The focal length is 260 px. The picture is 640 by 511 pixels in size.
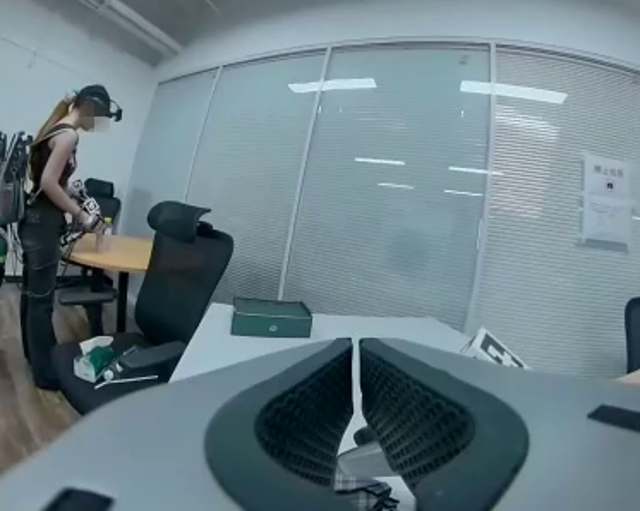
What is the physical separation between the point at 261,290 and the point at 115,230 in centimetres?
194.1

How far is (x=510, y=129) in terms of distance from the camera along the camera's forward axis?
3.329 feet

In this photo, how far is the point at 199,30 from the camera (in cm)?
199.8

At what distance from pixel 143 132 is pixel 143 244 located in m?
1.46

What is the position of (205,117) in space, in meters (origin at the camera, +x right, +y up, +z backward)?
(-0.980, 1.104, -1.883)

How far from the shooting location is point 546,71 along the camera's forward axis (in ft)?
2.89

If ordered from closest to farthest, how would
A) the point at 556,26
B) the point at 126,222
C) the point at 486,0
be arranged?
the point at 556,26, the point at 486,0, the point at 126,222

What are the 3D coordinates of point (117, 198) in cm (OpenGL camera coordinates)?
(-210.2, 51.5, -231.6)

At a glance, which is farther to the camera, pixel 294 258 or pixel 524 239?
pixel 294 258

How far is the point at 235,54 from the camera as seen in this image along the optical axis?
1769 millimetres

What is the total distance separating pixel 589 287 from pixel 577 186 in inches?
20.28

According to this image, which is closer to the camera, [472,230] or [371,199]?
[472,230]

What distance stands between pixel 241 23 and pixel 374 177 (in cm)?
201.6

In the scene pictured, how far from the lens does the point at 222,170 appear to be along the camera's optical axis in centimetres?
178.2

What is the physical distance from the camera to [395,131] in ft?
4.17

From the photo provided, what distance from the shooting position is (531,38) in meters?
0.89

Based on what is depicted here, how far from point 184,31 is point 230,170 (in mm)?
2093

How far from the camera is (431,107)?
1.18 metres

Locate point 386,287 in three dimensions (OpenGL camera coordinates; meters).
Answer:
(0.344, -0.171, -1.325)

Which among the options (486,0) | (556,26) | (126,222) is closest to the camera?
(556,26)

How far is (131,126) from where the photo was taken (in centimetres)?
220.6

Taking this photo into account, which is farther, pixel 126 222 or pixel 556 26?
pixel 126 222

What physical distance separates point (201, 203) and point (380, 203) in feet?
4.39
